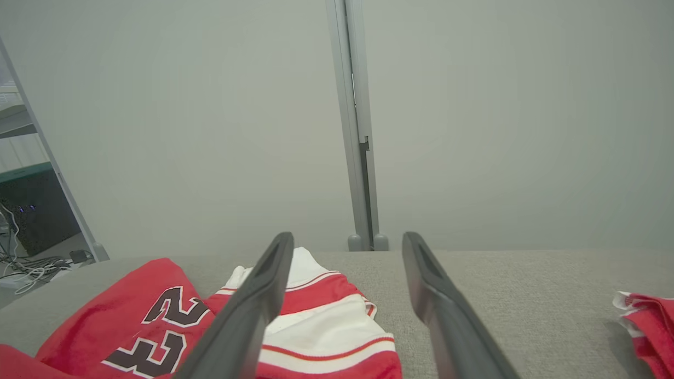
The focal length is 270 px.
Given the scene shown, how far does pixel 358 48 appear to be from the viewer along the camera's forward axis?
603 millimetres

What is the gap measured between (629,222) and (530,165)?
26.5 cm

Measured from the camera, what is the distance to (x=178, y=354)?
22.5 cm

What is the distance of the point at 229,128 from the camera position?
2.358 feet

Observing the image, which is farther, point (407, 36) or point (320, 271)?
point (407, 36)

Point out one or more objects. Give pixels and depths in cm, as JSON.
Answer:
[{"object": "garment", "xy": [155, 324], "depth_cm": 24.0}]

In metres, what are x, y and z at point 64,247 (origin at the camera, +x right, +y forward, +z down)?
(-1.736, 1.665, 0.367)

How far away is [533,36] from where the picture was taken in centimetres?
52.2

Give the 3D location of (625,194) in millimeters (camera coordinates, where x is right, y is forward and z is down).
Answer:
(627, 555, 8)

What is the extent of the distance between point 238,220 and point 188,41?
0.466m

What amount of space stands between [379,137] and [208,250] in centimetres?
64.2

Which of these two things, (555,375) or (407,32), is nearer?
(555,375)

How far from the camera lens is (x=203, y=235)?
852mm

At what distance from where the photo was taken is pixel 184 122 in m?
0.739

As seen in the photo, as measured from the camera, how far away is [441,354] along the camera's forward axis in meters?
0.065

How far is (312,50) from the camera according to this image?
0.621m

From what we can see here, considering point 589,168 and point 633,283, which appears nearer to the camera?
point 633,283

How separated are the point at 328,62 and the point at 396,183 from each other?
1.032 feet
